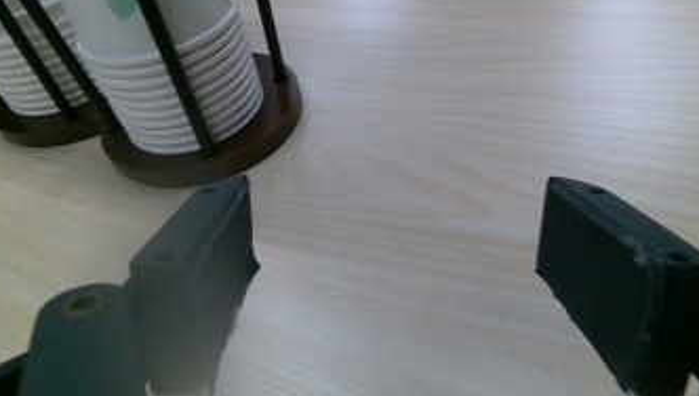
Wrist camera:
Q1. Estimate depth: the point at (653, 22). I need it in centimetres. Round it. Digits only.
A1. 27

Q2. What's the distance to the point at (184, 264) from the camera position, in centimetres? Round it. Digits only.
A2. 7

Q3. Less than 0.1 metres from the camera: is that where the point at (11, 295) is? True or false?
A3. false

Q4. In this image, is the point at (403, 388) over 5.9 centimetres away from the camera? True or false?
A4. true

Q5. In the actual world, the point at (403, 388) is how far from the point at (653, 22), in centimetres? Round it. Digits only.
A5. 26

